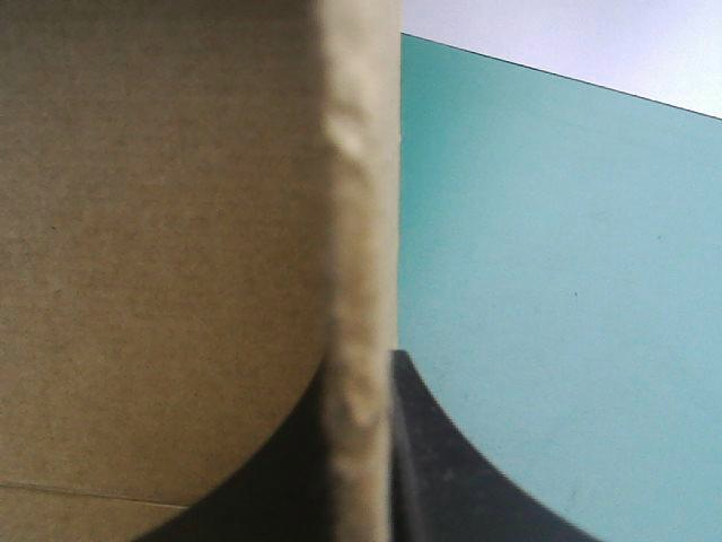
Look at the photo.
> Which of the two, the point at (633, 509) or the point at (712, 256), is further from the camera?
That's the point at (712, 256).
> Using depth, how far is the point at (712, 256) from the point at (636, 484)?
They're about 19.0 cm apart.
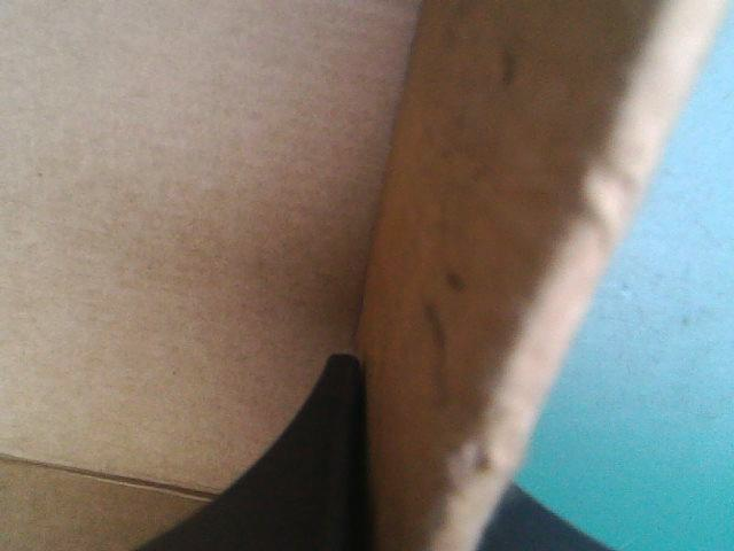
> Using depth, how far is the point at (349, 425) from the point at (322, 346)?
They're about 8.0 cm apart.
